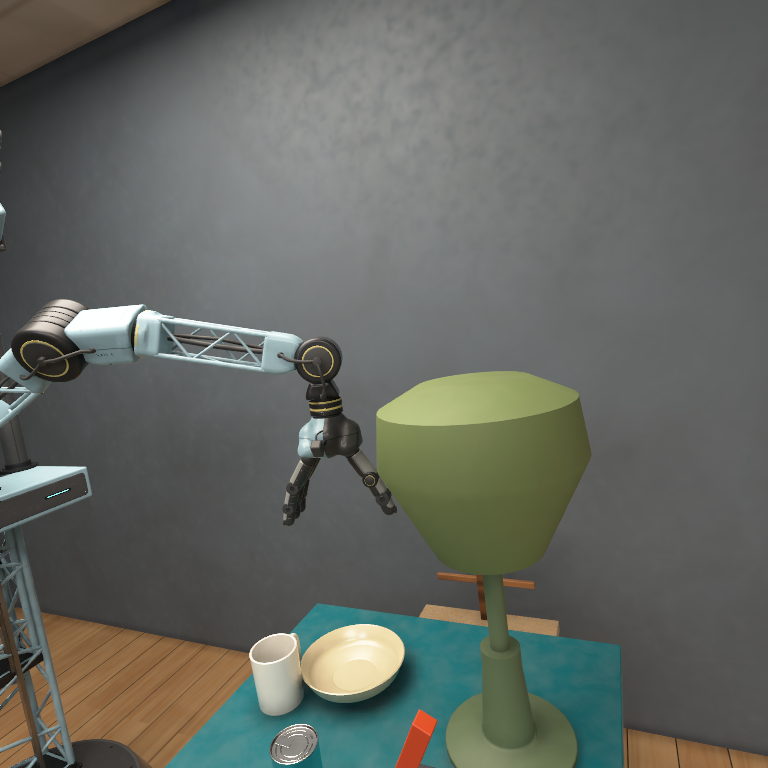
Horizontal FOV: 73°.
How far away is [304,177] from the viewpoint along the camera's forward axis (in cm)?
182.5

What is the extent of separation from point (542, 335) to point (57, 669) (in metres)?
2.65

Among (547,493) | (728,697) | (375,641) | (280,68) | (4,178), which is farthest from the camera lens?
(4,178)

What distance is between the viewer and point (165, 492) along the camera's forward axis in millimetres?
2394

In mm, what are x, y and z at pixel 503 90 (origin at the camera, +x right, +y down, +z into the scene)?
(352, -865, 1515)

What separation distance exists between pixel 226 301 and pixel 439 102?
42.29 inches

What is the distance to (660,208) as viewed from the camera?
140.8cm

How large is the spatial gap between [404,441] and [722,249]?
3.987 ft

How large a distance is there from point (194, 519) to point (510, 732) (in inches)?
75.10

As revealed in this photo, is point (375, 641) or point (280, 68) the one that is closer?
point (375, 641)

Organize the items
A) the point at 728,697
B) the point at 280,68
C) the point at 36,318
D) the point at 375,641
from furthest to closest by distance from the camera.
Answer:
the point at 280,68 → the point at 728,697 → the point at 375,641 → the point at 36,318

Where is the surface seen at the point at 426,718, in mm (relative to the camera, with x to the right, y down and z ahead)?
(52, 412, 633)

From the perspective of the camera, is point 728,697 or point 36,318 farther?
point 728,697

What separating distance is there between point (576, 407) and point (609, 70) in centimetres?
121.7

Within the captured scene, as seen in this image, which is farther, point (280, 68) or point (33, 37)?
point (33, 37)

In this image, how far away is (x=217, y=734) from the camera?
890 millimetres

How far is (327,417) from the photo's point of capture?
0.91 m

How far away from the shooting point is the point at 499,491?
59.3 cm

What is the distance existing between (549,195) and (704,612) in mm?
1328

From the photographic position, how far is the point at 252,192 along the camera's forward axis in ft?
6.31

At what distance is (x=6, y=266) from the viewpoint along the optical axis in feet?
8.44

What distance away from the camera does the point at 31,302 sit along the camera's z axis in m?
2.54

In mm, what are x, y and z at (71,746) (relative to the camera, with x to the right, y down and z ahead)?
(-875, 1015, 1440)
